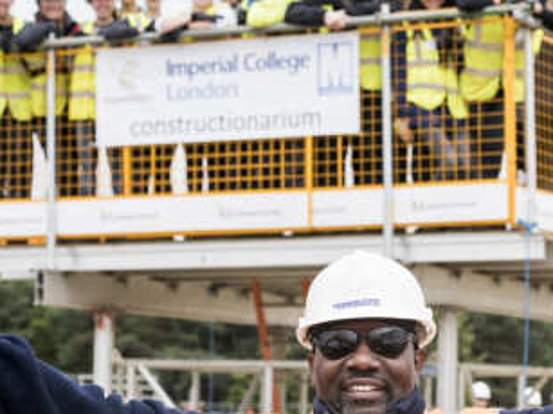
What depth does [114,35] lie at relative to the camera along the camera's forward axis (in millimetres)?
14435

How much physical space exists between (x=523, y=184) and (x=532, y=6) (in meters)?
1.37

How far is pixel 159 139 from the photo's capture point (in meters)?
14.4

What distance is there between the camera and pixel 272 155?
46.2ft

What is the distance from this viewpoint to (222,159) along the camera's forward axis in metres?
14.3

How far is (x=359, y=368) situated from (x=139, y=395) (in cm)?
1349

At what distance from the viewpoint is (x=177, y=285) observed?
1677 centimetres

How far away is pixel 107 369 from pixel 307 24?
12.8ft

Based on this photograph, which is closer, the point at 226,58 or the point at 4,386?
the point at 4,386

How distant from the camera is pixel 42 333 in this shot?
7787cm

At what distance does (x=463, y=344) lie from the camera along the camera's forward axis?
68.9 meters

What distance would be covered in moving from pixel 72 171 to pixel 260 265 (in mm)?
2096

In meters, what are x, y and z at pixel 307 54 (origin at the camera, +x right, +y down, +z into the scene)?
(0.25, -1.24, 13.85)

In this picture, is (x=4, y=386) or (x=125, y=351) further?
(x=125, y=351)

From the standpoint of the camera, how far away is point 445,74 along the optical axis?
13.4 m

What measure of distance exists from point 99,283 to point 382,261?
11124 millimetres

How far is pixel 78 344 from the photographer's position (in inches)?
2942

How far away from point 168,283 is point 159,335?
200ft

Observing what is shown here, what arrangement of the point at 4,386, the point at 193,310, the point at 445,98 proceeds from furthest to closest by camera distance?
the point at 193,310 → the point at 445,98 → the point at 4,386

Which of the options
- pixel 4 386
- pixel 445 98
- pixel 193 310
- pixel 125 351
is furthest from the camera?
pixel 125 351

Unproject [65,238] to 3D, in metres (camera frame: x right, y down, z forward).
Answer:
(-1.85, 0.28, 14.94)

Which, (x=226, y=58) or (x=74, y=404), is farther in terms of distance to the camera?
(x=226, y=58)

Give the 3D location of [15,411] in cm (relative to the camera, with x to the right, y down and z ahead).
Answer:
(-68, 53, 444)
